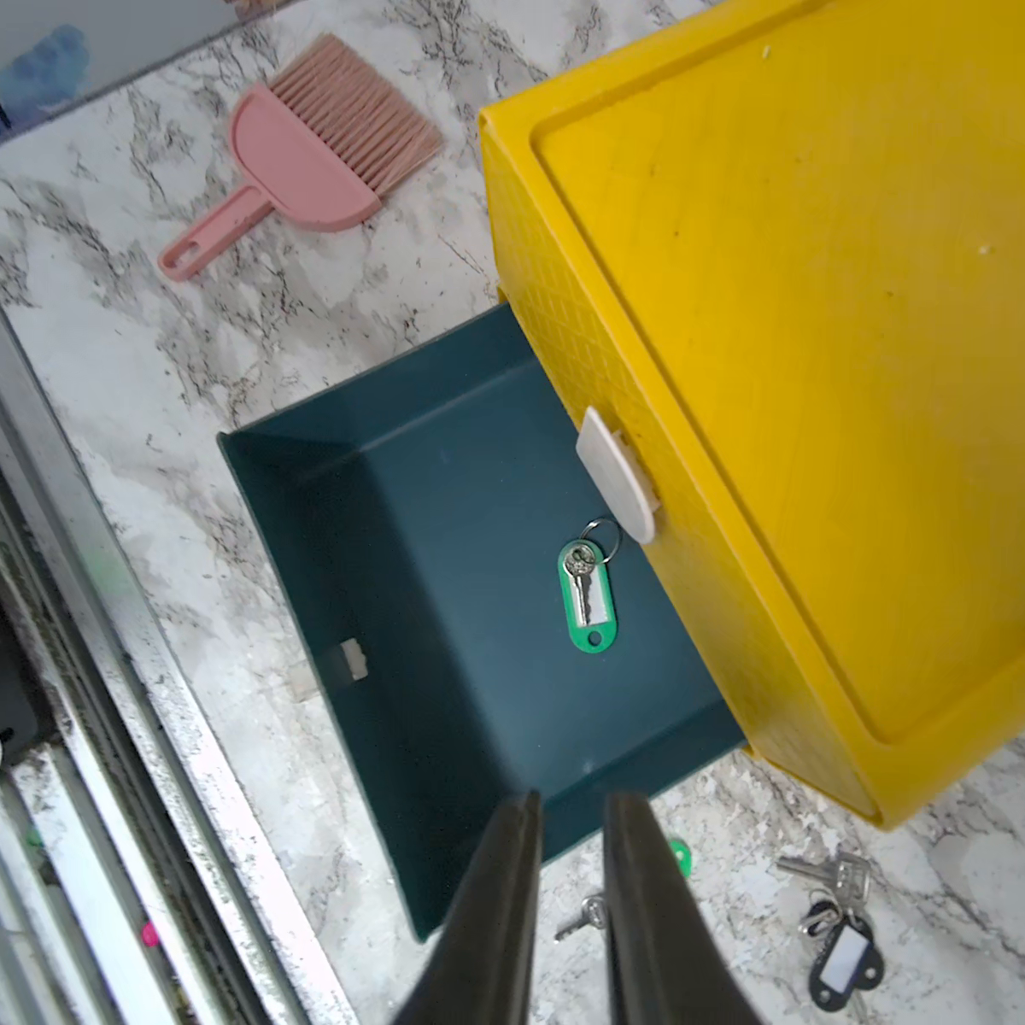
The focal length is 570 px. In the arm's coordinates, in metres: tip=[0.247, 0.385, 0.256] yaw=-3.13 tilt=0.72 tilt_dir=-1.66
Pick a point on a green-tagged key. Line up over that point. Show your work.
Green-tagged key: pixel (583, 578)
Spot straight below the gripper: (528, 728)
Offset right in the image ≈ 0.025 m
Offset up in the image ≈ 0.062 m
Image right, in the arm's axes = (cos(yaw), sin(yaw)) = (cos(-3.13), sin(-3.13)) = (-1.000, -0.012)
Image up, in the arm's axes = (-sin(yaw), cos(yaw)) = (0.012, -1.000)
Move = offset right * image right + offset up * image up = 0.025 * (-1.000, -0.012) + 0.062 * (0.012, -1.000) = (-0.024, -0.062) m
New position = tip + move = (0.247, 0.385) + (-0.024, -0.062) = (0.223, 0.323) m
Distance to move = sqrt((-0.024)^2 + (-0.062)^2) = 0.066 m
Already lined up (within 0.02 m)? 0.066 >= 0.02, so no
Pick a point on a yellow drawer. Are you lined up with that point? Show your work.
Yellow drawer: pixel (942, 268)
Spot straight below the gripper: (528, 728)
Offset right in the image ≈ 0.099 m
Offset up in the image ≈ 0.118 m
Image right, in the arm's axes = (cos(yaw), sin(yaw)) = (cos(-3.13), sin(-3.13)) = (-1.000, -0.012)
Image up, in the arm's axes = (-sin(yaw), cos(yaw)) = (0.012, -1.000)
Move = offset right * image right + offset up * image up = 0.099 * (-1.000, -0.012) + 0.118 * (0.012, -1.000) = (-0.098, -0.119) m
New position = tip + move = (0.247, 0.385) + (-0.098, -0.119) = (0.149, 0.266) m
Distance to move = sqrt((-0.098)^2 + (-0.119)^2) = 0.154 m
Lined up (within 0.02 m)? 0.154 >= 0.02, so no
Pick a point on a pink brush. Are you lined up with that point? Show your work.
Pink brush: pixel (327, 137)
Spot straight below the gripper: (528, 728)
Offset right in the image ≈ -0.142 m
Offset up in the image ≈ 0.349 m
Image right, in the arm's axes = (cos(yaw), sin(yaw)) = (cos(-3.13), sin(-3.13)) = (-1.000, -0.012)
Image up, in the arm's axes = (-sin(yaw), cos(yaw)) = (0.012, -1.000)
Move = offset right * image right + offset up * image up = -0.142 * (-1.000, -0.012) + 0.349 * (0.012, -1.000) = (0.146, -0.347) m
New position = tip + move = (0.247, 0.385) + (0.146, -0.347) = (0.393, 0.038) m
Distance to move = sqrt(0.146^2 + (-0.347)^2) = 0.376 m
Lined up (within 0.02 m)? 0.376 >= 0.02, so no
